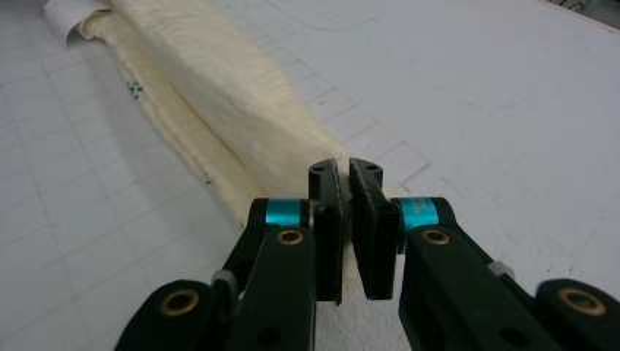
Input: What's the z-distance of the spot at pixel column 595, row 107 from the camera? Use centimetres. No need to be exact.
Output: Estimated at 21 cm.
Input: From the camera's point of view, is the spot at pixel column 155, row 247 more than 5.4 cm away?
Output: Yes.
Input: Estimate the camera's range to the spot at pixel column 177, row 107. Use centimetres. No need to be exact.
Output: It's 18 cm away.
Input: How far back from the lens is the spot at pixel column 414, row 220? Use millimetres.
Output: Looks like 79 mm.
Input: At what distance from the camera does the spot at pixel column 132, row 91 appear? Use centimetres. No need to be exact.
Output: It's 19 cm away.
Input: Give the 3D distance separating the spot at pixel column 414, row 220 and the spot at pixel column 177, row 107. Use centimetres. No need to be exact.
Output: The distance is about 15 cm.
